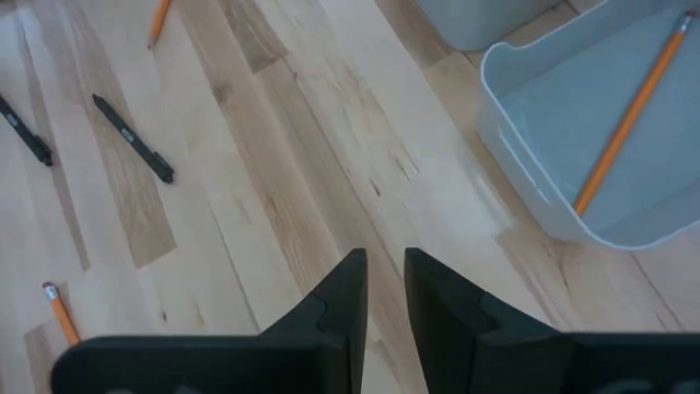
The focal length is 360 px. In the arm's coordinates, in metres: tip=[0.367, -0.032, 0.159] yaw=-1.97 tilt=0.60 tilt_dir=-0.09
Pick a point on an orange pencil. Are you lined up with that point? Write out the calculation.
Orange pencil: pixel (614, 148)
Spot straight below the gripper: (410, 268)
Gap right in the image ≈ 0.151 m
Gap up in the image ≈ 0.087 m
Image right, in the arm's axes = (cos(yaw), sin(yaw)) = (cos(-1.97), sin(-1.97)) = (-0.389, -0.921)
Image up, in the arm's axes = (-sin(yaw), cos(yaw)) = (0.921, -0.389)
Move = gap right × image right + gap up × image up = 0.151 × (-0.389, -0.921) + 0.087 × (0.921, -0.389) = (0.021, -0.173) m
Target = tip + move = (0.367, -0.032) + (0.021, -0.173) = (0.388, -0.205) m
Distance to move = √(0.021² + (-0.173)²) = 0.174 m
Lined up (within 0.02 m)? 0.174 ≥ 0.02, so no
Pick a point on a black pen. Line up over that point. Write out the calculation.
Black pen: pixel (151, 158)
Spot straight below the gripper: (410, 268)
Gap right in the image ≈ -0.239 m
Gap up in the image ≈ 0.101 m
Image right, in the arm's axes = (cos(yaw), sin(yaw)) = (cos(-1.97), sin(-1.97)) = (-0.389, -0.921)
Image up, in the arm's axes = (-sin(yaw), cos(yaw)) = (0.921, -0.389)
Move = gap right × image right + gap up × image up = -0.239 × (-0.389, -0.921) + 0.101 × (0.921, -0.389) = (0.186, 0.181) m
Target = tip + move = (0.367, -0.032) + (0.186, 0.181) = (0.553, 0.149) m
Distance to move = √(0.186² + 0.181²) = 0.260 m
Lined up before the move (within 0.02 m)? 0.260 ≥ 0.02, so no
